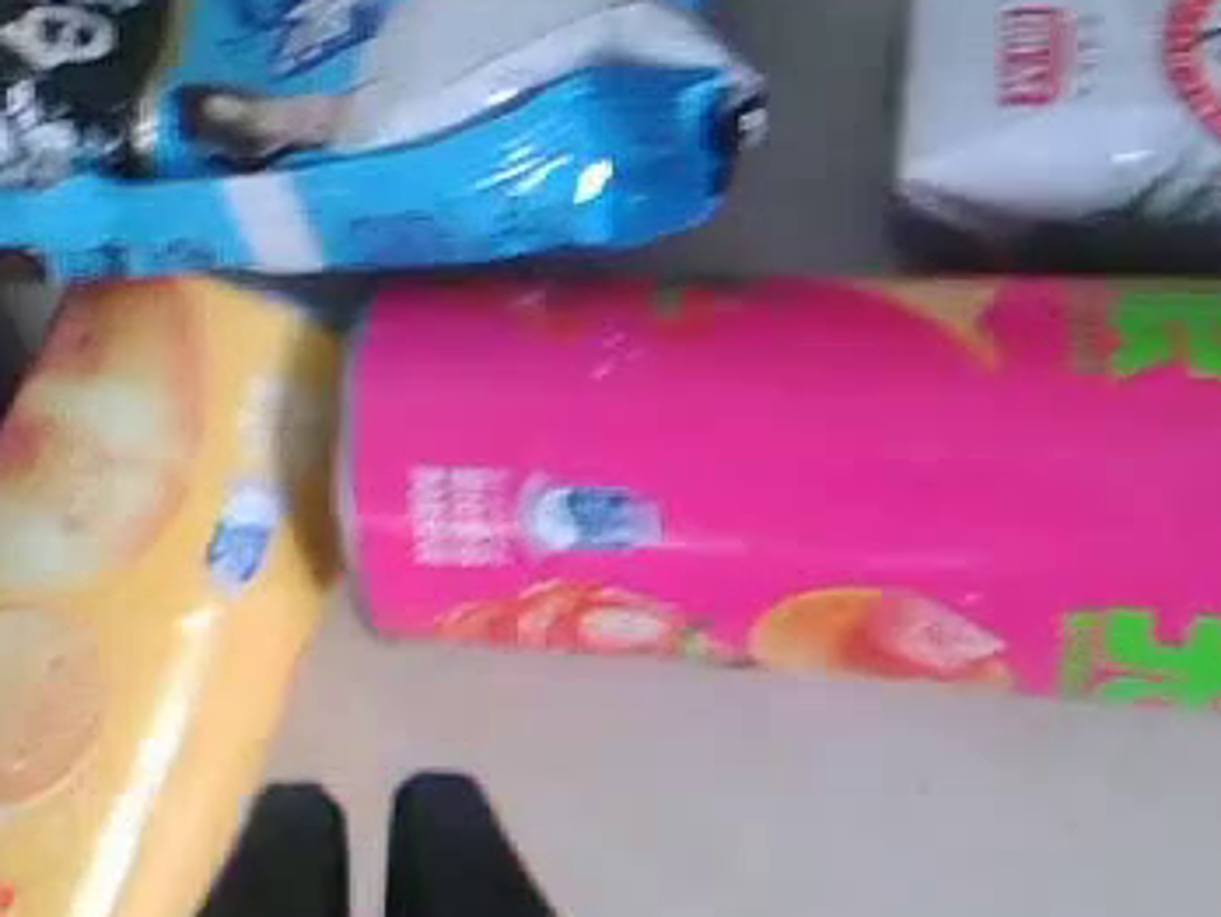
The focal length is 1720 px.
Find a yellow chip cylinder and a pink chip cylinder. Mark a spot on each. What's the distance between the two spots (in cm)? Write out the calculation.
Yellow chip cylinder: pixel (15, 831), depth ≈ 29.1 cm
Pink chip cylinder: pixel (904, 502), depth ≈ 26.1 cm
Gap in the image plane ≈ 15.1 cm
Depth gap = 29.1 − 26.1 = 3.0 cm
Distance = √(gap in the image plane² + depth gap²) = √(15.1² + 3.0²) = 15.4 cm
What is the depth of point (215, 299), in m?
0.301
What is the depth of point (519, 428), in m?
0.283
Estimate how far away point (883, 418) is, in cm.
26.6
